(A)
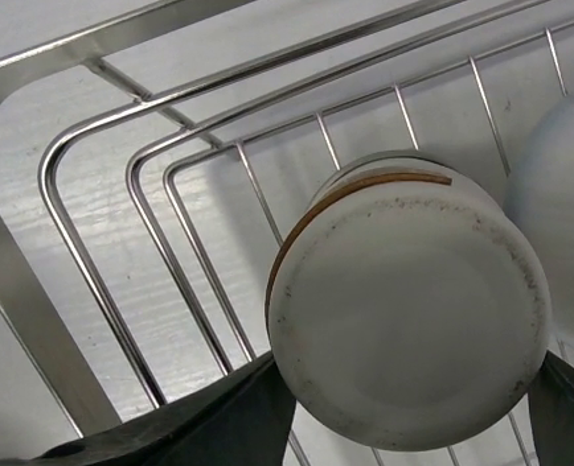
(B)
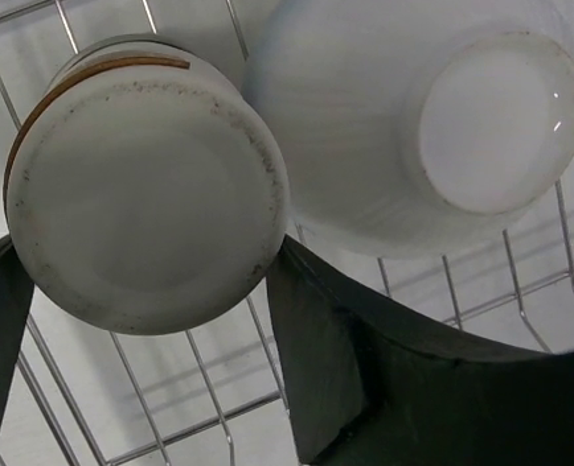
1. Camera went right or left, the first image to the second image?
right
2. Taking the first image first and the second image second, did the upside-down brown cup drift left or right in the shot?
left
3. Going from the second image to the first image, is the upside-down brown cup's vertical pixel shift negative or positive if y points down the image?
positive
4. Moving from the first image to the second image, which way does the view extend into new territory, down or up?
down
